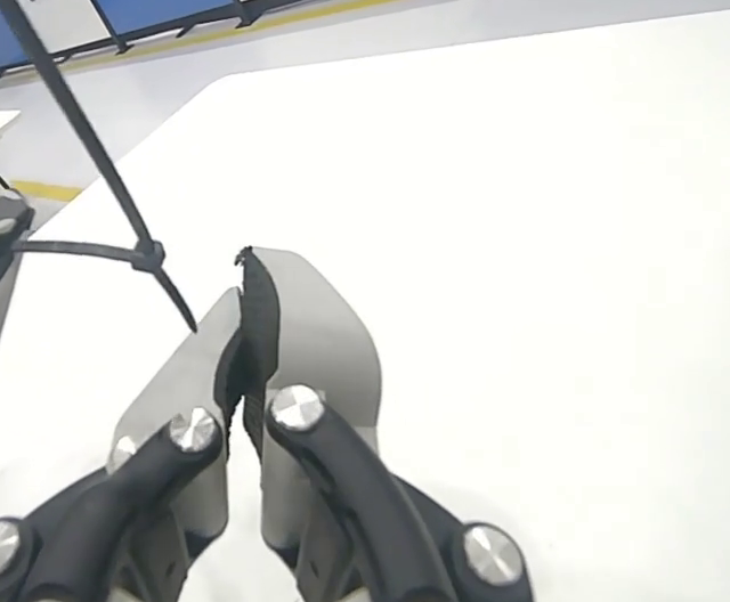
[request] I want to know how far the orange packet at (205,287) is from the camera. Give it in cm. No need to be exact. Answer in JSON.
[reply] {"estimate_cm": null}
[request] Not the pixel distance, the real one: how far is the table at (544,234) from the spot at (668,340)? Give it in cm. No need to be exact. Answer in JSON.
[reply] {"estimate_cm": 8}
